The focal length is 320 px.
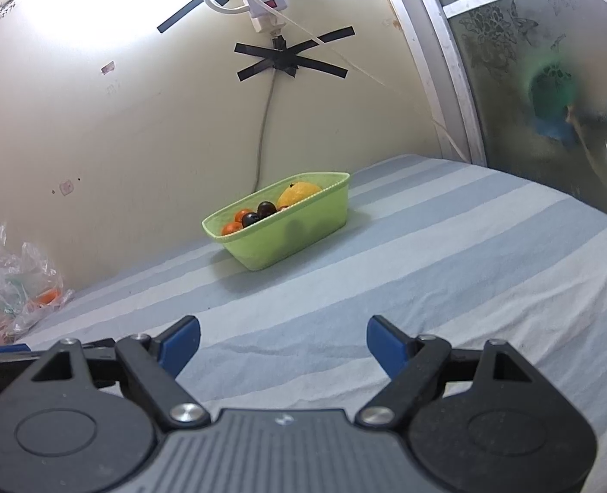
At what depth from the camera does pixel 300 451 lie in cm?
4.7

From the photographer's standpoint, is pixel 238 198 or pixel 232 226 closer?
pixel 232 226

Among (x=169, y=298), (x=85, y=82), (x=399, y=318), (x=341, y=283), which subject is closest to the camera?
(x=399, y=318)

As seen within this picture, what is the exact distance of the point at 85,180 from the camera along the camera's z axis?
1.725ft

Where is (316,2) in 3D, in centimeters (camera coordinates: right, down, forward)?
(3.3, -45.3, 47.3)

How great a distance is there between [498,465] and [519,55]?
1.710 ft

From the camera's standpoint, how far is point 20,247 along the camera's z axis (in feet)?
1.737

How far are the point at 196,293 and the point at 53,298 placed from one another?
1.475 ft

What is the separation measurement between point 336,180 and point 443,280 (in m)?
0.215

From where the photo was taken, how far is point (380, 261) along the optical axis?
0.274 metres

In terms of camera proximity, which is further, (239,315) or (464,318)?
(239,315)

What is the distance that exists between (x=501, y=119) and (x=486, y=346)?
0.539m

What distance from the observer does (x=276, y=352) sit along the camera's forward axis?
0.719 ft

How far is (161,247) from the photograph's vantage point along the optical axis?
60.2 centimetres

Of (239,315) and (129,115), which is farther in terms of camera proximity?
(129,115)

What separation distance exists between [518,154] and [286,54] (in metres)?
0.449

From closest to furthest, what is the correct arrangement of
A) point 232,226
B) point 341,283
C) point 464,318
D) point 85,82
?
point 464,318 < point 341,283 < point 232,226 < point 85,82

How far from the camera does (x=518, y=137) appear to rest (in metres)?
0.440

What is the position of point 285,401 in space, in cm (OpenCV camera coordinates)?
(-1.0, 9.3, 17.8)

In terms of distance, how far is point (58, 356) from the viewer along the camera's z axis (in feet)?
0.222

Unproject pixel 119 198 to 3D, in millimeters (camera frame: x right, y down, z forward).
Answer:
(-358, -94, 553)

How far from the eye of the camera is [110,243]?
0.581m

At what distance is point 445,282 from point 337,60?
18.92 inches
